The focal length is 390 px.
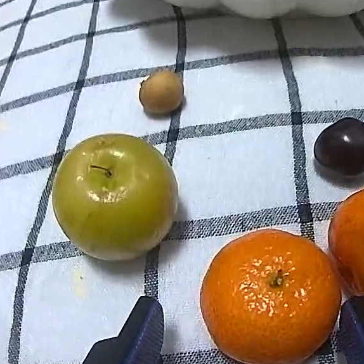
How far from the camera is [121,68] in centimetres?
22.8

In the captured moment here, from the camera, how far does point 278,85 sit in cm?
20.3

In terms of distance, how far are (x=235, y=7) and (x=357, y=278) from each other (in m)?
0.160

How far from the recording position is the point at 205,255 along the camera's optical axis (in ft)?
0.503

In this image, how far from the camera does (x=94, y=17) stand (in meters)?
0.267

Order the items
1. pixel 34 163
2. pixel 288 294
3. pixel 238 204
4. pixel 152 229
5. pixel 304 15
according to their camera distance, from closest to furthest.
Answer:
1. pixel 288 294
2. pixel 152 229
3. pixel 238 204
4. pixel 34 163
5. pixel 304 15

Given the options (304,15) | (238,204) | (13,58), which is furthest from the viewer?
(13,58)

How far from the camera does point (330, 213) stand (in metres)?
0.155

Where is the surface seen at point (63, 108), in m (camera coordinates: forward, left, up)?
(0.216, 0.070, 0.042)

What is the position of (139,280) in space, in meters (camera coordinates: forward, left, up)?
(0.152, 0.018, -0.039)

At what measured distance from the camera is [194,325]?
13.8 cm

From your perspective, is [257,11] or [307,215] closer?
[307,215]

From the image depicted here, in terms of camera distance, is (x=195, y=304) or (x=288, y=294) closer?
(x=288, y=294)

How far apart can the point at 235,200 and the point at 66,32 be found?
0.187 metres

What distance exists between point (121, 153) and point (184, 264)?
0.050 m

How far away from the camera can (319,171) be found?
0.548ft

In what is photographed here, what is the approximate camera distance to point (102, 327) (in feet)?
0.470

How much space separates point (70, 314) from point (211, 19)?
200mm

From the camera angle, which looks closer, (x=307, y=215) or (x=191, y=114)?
(x=307, y=215)

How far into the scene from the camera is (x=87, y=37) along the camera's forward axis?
25.4 cm

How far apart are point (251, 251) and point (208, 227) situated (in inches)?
1.84

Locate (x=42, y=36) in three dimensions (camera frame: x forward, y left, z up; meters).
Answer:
(0.265, 0.108, 0.108)

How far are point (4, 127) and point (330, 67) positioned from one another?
7.67 inches
